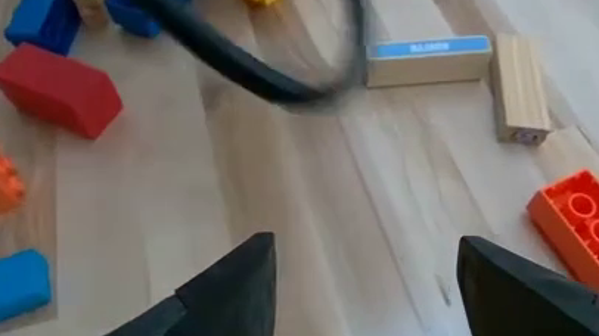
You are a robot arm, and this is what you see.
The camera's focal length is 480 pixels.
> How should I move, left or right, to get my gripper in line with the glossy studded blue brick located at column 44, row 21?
Left
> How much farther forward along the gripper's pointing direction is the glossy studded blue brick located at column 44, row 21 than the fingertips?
Approximately 20.5cm
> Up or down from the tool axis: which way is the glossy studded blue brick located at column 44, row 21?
Up
